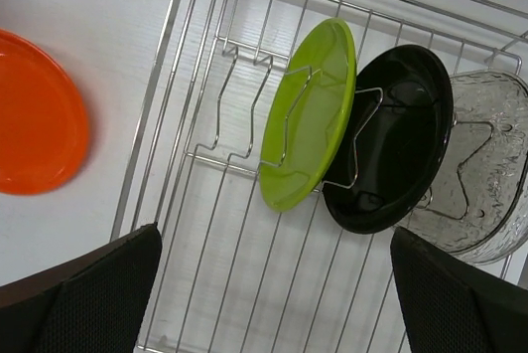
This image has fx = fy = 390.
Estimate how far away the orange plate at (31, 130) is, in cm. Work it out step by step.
Actual span ≈ 13.9 cm
Opposite edges: (31, 44), (31, 193)
Apparent span = 193 - 44 = 149 px
Distance from the camera = focal length * actual span / apparent span = 390 * 13.9 / 149 = 36.4 cm
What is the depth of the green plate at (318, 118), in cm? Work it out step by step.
Actual span ≈ 14.2 cm
Opposite edges: (277, 210), (341, 20)
Apparent span = sqrt((341 - 277)^2 + (210 - 20)^2) = 200 px
Distance from the camera = focal length * actual span / apparent span = 390 * 14.2 / 200 = 27.7 cm
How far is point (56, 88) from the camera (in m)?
0.367
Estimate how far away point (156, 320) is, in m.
0.398
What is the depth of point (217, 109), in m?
0.377
